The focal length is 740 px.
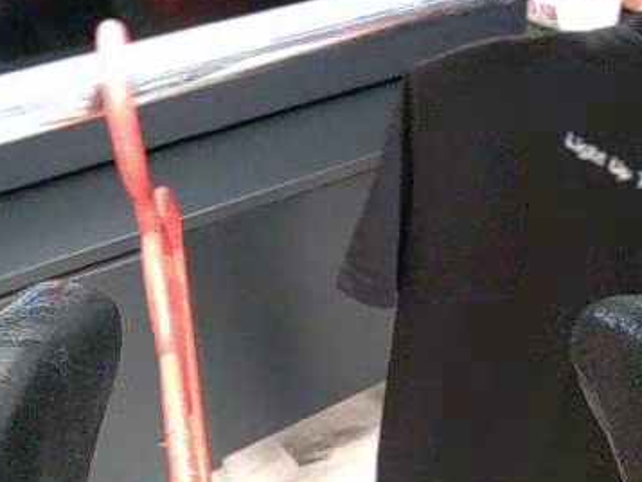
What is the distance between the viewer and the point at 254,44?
0.255 meters

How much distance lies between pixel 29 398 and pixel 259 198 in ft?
2.080

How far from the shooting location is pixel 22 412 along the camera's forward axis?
6.7 cm

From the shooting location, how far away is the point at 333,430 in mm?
1165

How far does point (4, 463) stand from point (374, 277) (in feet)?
2.012

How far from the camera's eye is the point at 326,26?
0.866 feet

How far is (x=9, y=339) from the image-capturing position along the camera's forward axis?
0.247ft

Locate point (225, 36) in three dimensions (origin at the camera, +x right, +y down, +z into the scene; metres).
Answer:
(-0.032, -0.069, 0.251)

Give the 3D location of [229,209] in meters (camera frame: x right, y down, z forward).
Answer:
(-0.086, -0.029, 0.688)

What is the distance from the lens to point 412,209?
2.001 feet

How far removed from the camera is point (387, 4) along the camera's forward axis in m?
0.274

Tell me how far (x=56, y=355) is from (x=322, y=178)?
25.96 inches

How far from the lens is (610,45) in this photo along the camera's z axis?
42.7 centimetres

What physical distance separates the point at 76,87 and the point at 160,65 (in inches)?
1.20

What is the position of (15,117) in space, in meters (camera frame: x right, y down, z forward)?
(-0.092, -0.037, 0.221)

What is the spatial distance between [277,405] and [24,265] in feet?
1.174

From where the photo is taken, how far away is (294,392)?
863 mm

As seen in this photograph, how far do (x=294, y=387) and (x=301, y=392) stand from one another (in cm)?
1.7

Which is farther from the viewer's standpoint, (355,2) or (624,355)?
(355,2)
